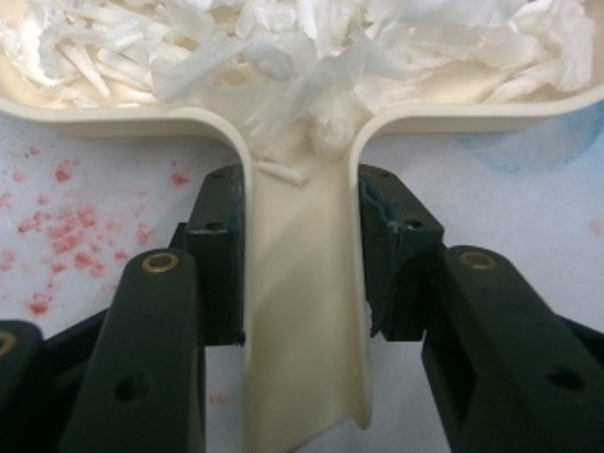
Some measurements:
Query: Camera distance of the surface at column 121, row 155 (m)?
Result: 0.111
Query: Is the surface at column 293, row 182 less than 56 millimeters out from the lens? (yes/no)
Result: No.
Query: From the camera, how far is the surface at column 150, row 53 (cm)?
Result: 10.2
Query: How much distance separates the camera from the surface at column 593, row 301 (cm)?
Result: 11.2
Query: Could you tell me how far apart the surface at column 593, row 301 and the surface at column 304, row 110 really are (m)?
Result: 0.090
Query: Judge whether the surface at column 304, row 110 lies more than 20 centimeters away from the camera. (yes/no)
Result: No.
